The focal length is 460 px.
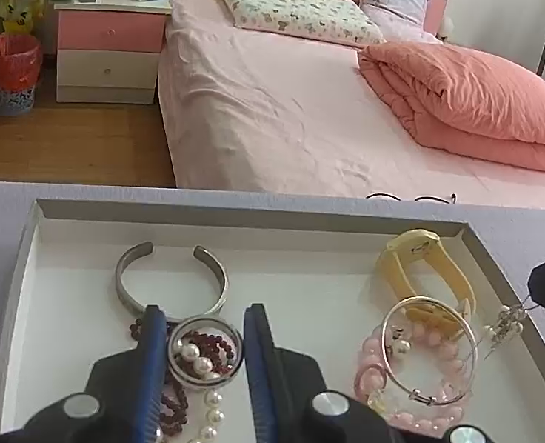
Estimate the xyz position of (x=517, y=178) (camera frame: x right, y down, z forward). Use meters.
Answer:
(0.794, -0.128, 1.304)

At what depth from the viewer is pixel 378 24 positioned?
76.01 inches

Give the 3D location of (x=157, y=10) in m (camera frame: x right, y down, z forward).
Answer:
(-0.431, -0.829, 1.602)

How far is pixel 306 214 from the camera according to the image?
1.008 feet

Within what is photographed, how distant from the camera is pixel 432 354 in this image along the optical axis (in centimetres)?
27.9

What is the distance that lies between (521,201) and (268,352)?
1.324 m

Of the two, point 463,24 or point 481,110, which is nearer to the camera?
point 481,110

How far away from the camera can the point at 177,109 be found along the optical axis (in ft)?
4.584

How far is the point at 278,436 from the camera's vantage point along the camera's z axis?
75 millimetres

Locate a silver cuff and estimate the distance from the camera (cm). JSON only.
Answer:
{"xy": [171, 276], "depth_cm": 27.1}

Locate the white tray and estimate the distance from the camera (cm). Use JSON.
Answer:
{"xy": [249, 219], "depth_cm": 29.6}

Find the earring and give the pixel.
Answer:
(503,329)

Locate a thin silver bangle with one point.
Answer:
(429, 350)

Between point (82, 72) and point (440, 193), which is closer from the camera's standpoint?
point (440, 193)

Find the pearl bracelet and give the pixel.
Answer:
(199, 428)

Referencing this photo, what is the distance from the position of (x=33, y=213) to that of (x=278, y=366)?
0.205 metres

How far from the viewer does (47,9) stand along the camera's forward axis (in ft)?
5.249

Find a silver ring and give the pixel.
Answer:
(199, 381)

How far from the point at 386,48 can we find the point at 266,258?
1.338 m

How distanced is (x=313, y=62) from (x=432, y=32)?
1158 millimetres

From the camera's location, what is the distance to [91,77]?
170.0cm

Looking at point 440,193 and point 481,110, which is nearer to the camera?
point 440,193

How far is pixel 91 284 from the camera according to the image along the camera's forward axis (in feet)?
0.818
